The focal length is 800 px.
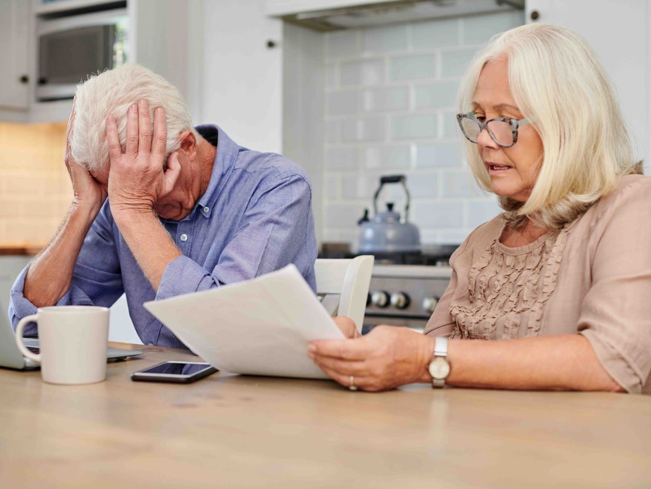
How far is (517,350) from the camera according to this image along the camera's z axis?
1032mm

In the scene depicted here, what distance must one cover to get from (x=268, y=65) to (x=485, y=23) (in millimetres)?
919

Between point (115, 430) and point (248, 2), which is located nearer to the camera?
point (115, 430)

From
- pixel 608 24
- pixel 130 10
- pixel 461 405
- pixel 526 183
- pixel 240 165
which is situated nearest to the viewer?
pixel 461 405

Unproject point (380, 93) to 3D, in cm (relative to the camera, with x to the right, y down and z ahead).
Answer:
(25, -68, 358)

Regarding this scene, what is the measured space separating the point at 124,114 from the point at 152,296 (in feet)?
1.37

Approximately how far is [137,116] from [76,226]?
31cm

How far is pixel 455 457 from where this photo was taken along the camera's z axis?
0.73 m

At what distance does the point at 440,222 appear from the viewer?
345 centimetres

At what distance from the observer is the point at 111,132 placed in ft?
5.18

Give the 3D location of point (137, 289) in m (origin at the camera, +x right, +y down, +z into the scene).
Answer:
(-0.42, 0.10, 1.80)

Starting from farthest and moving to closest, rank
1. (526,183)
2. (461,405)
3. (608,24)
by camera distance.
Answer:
(608,24) > (526,183) > (461,405)

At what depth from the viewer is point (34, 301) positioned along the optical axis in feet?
5.59

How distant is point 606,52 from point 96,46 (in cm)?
213

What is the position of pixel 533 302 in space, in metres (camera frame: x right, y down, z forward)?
(0.34, 0.10, 1.31)

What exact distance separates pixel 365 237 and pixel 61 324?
7.05 feet

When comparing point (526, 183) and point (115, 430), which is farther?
point (526, 183)

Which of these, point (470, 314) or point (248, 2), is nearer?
point (470, 314)

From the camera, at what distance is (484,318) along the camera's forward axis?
1369 mm

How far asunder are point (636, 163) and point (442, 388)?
60cm

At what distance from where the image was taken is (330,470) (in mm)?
698

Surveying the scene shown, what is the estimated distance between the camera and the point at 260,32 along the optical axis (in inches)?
133

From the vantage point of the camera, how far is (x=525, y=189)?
1.39 m
